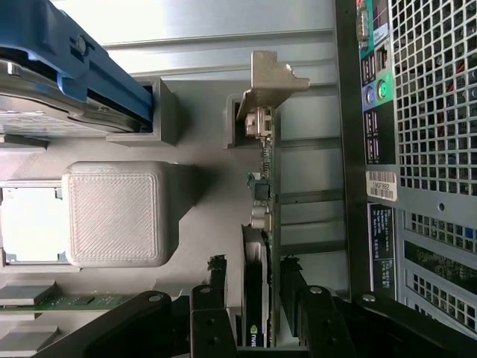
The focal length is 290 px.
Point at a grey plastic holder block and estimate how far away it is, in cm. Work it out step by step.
Position in the image: (127, 205)
Endpoints: (129, 162), (129, 266)
Apparent span = 266 − 162 = 104 px
Actual span ≈ 2.8 cm
Distance = focal length × actual span ÷ apparent span = 290 × 2.8 ÷ 104 = 7.8 cm
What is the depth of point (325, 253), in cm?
22.6
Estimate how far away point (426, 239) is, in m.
0.175
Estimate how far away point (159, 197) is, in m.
0.077
